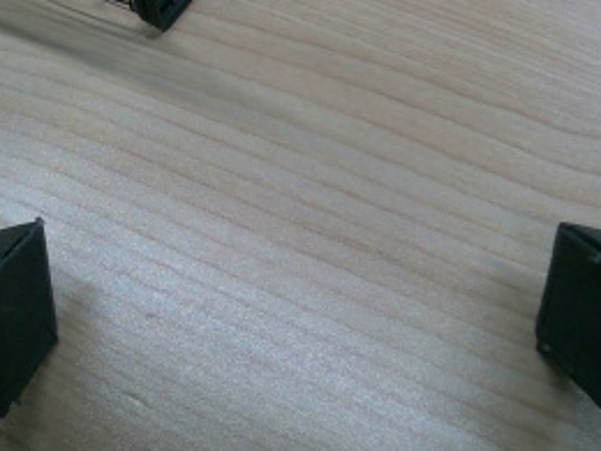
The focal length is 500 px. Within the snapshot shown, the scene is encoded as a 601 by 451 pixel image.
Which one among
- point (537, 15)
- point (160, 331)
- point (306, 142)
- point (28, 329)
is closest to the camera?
point (28, 329)

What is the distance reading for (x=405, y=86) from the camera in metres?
0.125

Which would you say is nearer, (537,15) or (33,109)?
(33,109)

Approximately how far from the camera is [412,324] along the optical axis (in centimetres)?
10.0

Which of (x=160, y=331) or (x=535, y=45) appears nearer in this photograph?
(x=160, y=331)

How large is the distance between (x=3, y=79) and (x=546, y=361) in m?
0.135

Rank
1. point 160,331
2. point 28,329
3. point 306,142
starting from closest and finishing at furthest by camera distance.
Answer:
point 28,329, point 160,331, point 306,142

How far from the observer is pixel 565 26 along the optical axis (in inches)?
5.42

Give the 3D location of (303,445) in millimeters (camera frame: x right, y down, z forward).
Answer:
(0, 38, 89)

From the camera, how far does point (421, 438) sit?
9.1 centimetres

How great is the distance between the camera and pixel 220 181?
4.31 inches

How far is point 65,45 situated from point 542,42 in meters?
0.123

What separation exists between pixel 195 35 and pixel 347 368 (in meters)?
0.090

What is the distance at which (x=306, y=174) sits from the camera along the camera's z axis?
0.367ft

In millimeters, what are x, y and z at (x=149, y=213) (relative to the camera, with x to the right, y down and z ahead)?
(-32, -2, 105)

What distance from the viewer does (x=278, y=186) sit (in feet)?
0.362

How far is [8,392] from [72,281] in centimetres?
3.2

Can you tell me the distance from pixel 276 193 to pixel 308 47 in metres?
0.044

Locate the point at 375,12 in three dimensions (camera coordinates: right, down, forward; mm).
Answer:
(20, -57, 135)

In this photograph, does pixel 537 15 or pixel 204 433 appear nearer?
pixel 204 433

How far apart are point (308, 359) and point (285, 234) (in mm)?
26

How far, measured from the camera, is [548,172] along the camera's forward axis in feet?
0.385

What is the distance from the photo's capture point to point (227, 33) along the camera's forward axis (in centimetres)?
12.8
